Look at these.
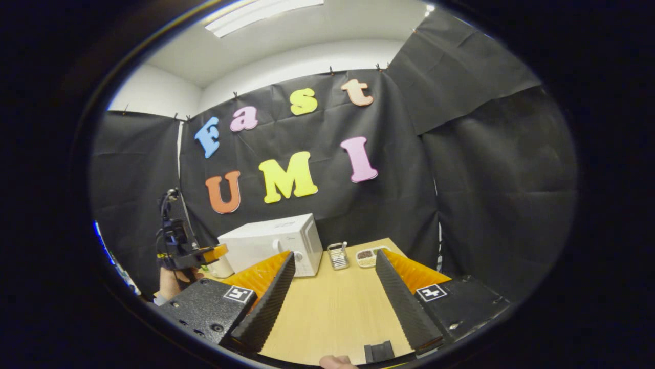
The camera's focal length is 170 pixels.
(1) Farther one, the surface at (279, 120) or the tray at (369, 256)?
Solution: surface at (279, 120)
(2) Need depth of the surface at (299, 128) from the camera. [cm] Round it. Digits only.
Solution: 100
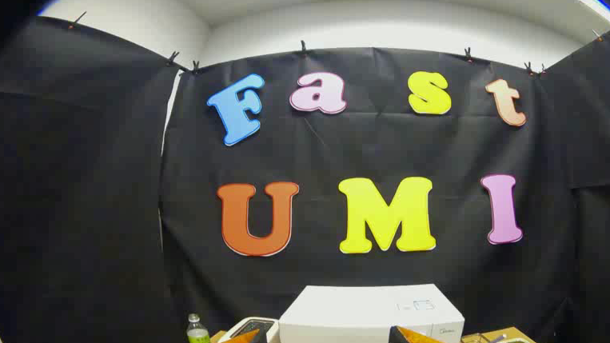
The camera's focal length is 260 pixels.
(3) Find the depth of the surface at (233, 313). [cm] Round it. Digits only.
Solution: 79
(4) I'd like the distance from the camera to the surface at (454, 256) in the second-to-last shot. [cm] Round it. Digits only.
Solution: 76
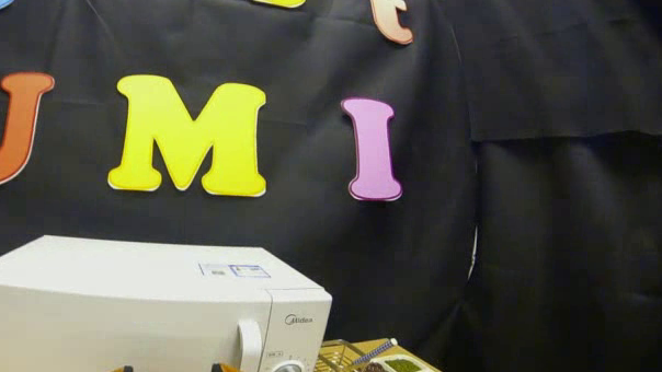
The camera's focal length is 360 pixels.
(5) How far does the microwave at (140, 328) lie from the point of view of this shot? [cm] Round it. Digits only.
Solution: 27
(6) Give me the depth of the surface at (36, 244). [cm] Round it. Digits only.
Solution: 37
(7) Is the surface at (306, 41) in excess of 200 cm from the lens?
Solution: no
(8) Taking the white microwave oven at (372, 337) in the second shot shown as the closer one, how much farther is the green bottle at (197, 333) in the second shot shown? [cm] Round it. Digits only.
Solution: 8
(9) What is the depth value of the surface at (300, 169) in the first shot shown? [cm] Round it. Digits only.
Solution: 99
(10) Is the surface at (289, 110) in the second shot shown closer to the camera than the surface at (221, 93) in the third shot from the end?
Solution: yes
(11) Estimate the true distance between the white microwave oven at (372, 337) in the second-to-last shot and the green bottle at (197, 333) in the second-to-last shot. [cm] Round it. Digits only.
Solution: 42
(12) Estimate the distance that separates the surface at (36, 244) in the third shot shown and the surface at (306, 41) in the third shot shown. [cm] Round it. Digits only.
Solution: 84
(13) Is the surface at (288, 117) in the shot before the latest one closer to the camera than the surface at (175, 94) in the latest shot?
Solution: no
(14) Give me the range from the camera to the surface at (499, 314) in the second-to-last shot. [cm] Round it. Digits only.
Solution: 62
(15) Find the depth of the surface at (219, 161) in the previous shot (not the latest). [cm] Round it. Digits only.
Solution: 98
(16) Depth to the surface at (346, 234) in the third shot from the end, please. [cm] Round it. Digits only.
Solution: 96
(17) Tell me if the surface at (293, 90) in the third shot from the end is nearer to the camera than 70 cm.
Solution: no
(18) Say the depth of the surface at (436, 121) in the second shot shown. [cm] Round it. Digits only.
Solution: 90
